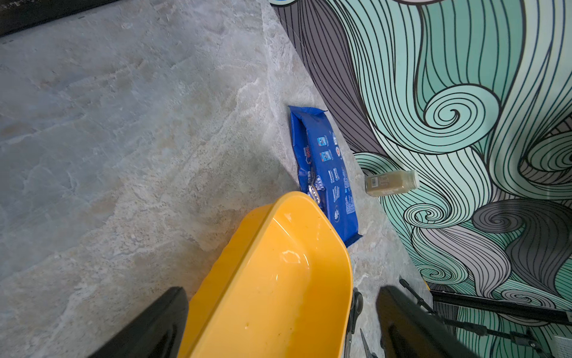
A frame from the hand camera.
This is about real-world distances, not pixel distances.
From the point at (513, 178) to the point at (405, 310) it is 56.5 cm.
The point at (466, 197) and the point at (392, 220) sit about 19.9 cm from each other.
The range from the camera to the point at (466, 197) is 49.5 cm.
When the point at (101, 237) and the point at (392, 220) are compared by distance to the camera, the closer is the point at (101, 237).
